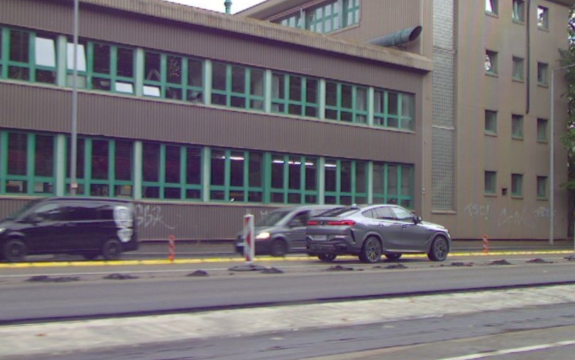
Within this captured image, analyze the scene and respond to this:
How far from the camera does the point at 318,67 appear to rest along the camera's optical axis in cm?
3610

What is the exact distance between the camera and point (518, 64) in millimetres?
48117

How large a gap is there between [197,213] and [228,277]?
61.5 ft

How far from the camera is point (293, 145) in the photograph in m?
34.8

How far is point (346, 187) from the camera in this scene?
145 feet

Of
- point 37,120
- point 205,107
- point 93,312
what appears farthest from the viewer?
point 205,107

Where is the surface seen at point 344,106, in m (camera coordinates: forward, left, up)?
(44.99, -3.47, 4.52)

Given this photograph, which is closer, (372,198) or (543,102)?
(372,198)

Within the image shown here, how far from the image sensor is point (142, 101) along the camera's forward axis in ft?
95.8

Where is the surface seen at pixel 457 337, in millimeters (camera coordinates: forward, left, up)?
(8237, -1923, -1755)

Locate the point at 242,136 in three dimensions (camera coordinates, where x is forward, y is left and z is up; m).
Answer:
(32.58, 2.19, 1.97)

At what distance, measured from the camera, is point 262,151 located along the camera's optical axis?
1330 inches

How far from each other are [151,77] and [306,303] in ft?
87.6

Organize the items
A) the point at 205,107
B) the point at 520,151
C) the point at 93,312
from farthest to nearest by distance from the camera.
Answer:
the point at 520,151
the point at 205,107
the point at 93,312

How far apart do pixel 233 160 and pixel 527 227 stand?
20.8 meters

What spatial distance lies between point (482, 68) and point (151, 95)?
2558cm

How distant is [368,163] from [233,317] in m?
30.0

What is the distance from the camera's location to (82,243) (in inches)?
799

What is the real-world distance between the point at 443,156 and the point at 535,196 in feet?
31.7

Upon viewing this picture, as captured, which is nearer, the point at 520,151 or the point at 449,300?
the point at 449,300

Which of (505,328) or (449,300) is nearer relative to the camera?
(505,328)

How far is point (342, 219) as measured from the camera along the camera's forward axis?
63.5 feet

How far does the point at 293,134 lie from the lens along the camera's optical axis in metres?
34.9
